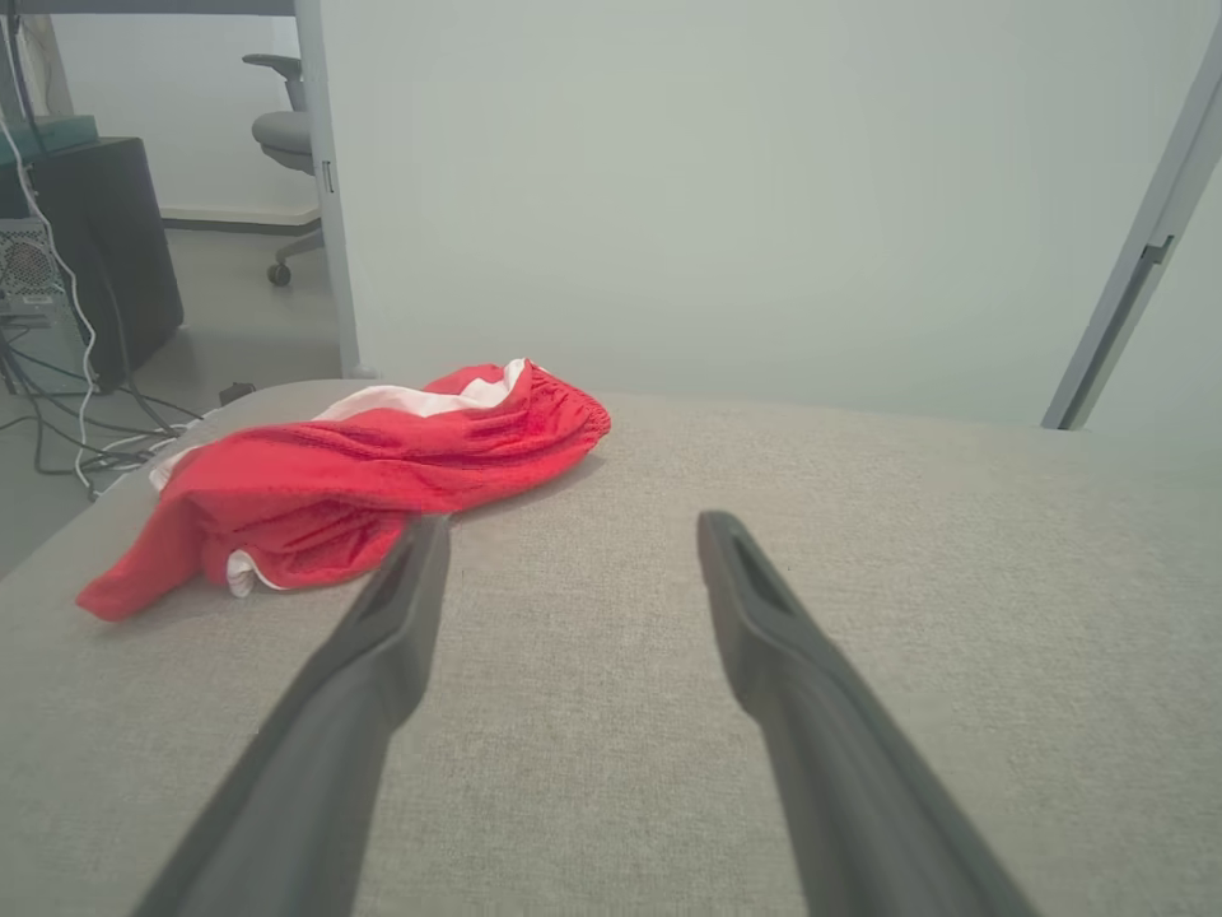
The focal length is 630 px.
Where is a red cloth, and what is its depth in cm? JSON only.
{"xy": [298, 494], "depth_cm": 28.8}
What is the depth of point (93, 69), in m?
2.375
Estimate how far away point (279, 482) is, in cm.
28.7
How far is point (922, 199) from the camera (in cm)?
72.5
